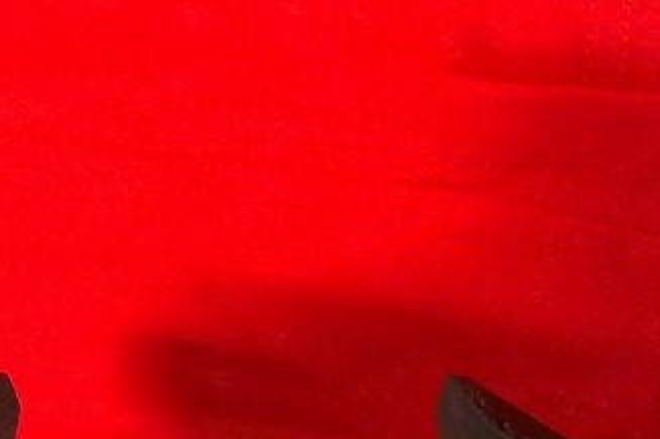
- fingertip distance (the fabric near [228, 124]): 2.2 inches
